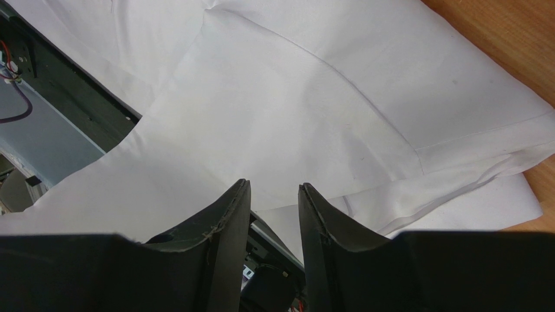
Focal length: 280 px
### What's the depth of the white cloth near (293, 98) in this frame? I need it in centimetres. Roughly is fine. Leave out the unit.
24

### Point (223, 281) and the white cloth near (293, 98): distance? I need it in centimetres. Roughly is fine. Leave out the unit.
18

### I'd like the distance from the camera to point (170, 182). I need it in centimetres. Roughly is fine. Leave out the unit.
39

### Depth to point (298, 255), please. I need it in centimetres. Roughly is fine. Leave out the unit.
35

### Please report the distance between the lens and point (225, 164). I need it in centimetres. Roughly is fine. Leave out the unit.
34

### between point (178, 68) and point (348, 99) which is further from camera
point (178, 68)

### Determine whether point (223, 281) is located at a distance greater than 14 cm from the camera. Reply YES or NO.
NO

